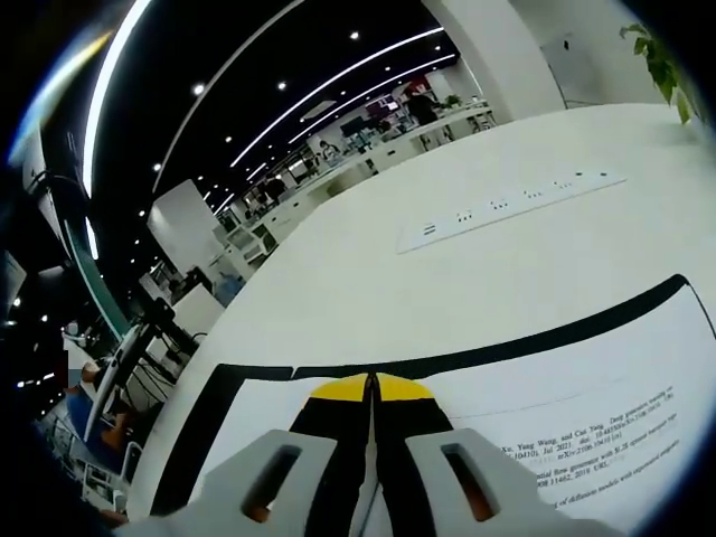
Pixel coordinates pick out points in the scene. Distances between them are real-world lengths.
Please estimate how far point <497, 275> lies from point <516, 415>. Use a full sentence. A straight line from point <497, 275> to point <516, 415> would be 4.0 inches long.
What distance is point <270, 450> from the camera at? Use a full sentence. From where the picture was taken, point <270, 450> is about 1.9 inches away.
Give the depth of point <271, 228> relative to the camera. Use a full sentence. The camera is separated from point <271, 228> by 101.0 inches.
Estimate the camera's range to point <497, 275>. Use a full sentence. Seen from the camera, point <497, 275> lies at a depth of 5.8 inches.
Is point <237, 324> in front of point <514, 184>, as seen from the camera? No
